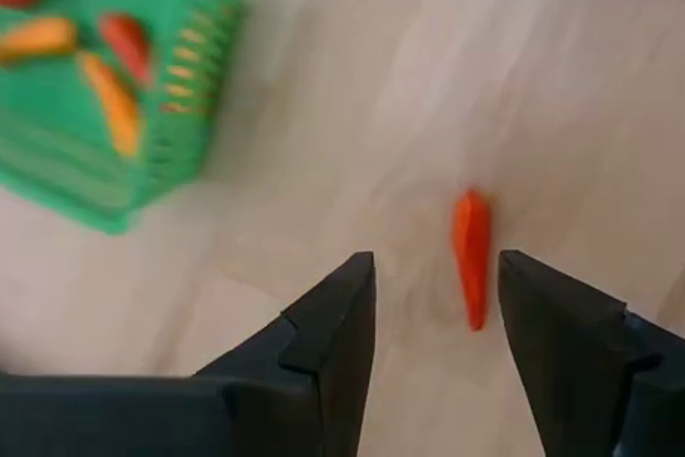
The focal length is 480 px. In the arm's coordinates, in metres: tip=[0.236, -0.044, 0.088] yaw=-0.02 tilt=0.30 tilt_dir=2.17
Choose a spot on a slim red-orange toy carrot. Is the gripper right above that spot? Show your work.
Slim red-orange toy carrot: pixel (472, 209)
Where the gripper would land: (452, 219)
Gap right in the image ~ 0.008 m
Gap up in the image ~ 0.005 m
Image right, in the arm's axes = (cos(yaw), sin(yaw)) = (cos(-0.02), sin(-0.02)) = (1.000, -0.020)
Image up, in the arm's axes = (-sin(yaw), cos(yaw)) = (0.020, 1.000)
Move = gap right * image right + gap up * image up = 0.008 * (1.000, -0.020) + 0.005 * (0.020, 1.000) = (0.008, 0.005) m
Target = tip + move = (0.236, -0.044) + (0.008, 0.005) = (0.244, -0.039) m
Length of the move = sqrt(0.008**2 + 0.005**2) = 0.009 m
Lined up (within 0.02 m)? 0.009 < 0.02, so yes
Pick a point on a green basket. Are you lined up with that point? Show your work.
Green basket: pixel (8, 120)
Where the gripper would land: (452, 219)
Gap right in the image ~ -0.207 m
Gap up in the image ~ 0.042 m
Image right, in the arm's axes = (cos(yaw), sin(yaw)) = (cos(-0.02), sin(-0.02)) = (1.000, -0.020)
Image up, in the arm's axes = (-sin(yaw), cos(yaw)) = (0.020, 1.000)
Move = gap right * image right + gap up * image up = -0.207 * (1.000, -0.020) + 0.042 * (0.020, 1.000) = (-0.206, 0.046) m
Target = tip + move = (0.236, -0.044) + (-0.206, 0.046) = (0.030, 0.002) m
Length of the move = sqrt((-0.206)**2 + 0.046**2) = 0.211 m
Lined up (within 0.02 m)? 0.211 >= 0.02, so no
